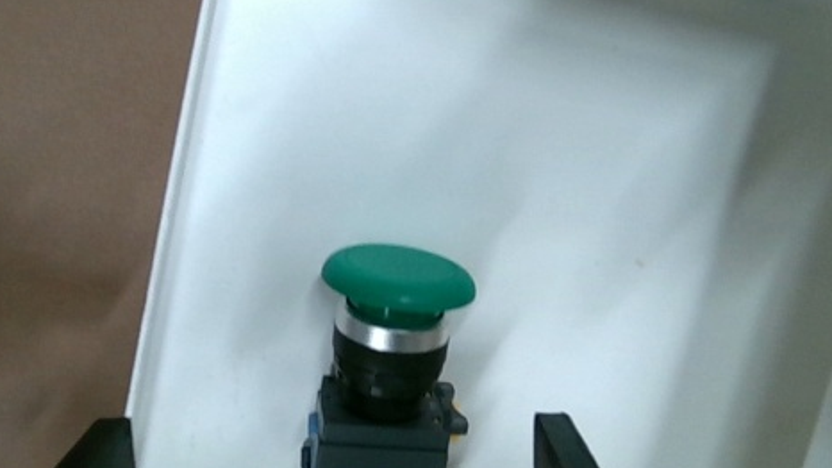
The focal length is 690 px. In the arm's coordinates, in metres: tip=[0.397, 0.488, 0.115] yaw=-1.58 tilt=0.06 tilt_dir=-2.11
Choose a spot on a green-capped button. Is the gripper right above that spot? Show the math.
Green-capped button: pixel (397, 286)
Spot straight below the gripper: (333, 429)
Gap right in the image ~ 0.016 m
Gap up in the image ~ 0.035 m
Image right, in the arm's axes = (cos(yaw), sin(yaw)) = (cos(-1.58), sin(-1.58)) = (-0.009, -1.000)
Image up, in the arm's axes = (-sin(yaw), cos(yaw)) = (1.000, -0.009)
Move = gap right * image right + gap up * image up = 0.016 * (-0.009, -1.000) + 0.035 * (1.000, -0.009) = (0.035, -0.016) m
Goal = tip + move = (0.397, 0.488) + (0.035, -0.016) = (0.432, 0.472) m
Distance to move = sqrt(0.035**2 + (-0.016)**2) = 0.038 m
Lined up (within 0.02 m)? 0.038 >= 0.02, so no
